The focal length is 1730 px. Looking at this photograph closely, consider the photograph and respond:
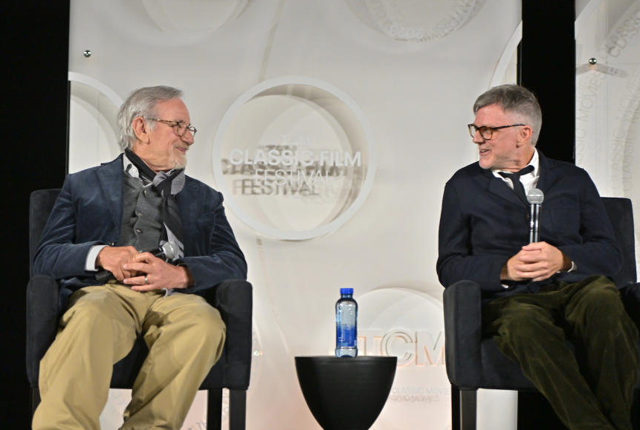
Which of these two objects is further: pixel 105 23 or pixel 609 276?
pixel 105 23

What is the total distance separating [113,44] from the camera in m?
7.55

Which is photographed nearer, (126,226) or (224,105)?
(126,226)

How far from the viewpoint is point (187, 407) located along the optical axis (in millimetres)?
5041

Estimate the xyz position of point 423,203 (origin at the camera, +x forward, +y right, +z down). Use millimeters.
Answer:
(7558, 451, -49)

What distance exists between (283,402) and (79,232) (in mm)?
1883

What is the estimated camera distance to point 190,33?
7.59 metres

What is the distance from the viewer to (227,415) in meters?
7.32

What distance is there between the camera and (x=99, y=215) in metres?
5.75

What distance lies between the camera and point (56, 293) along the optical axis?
5.17m

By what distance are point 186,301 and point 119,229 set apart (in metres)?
0.49

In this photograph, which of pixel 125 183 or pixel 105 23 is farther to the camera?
pixel 105 23

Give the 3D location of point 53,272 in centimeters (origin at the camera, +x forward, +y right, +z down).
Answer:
(546, -84, 18)

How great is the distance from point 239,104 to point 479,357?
2443mm

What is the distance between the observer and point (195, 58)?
757 centimetres

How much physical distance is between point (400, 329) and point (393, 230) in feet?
1.43

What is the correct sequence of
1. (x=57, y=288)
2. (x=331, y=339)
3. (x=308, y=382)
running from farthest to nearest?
(x=331, y=339), (x=308, y=382), (x=57, y=288)

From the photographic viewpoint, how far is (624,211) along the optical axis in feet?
21.4

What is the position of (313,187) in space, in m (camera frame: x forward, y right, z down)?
(7.52, -0.03, -0.12)

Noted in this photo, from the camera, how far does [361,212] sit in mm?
7525

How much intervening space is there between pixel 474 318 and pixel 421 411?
200 cm

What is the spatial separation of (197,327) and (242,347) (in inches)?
13.7

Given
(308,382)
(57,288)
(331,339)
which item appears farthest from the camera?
(331,339)
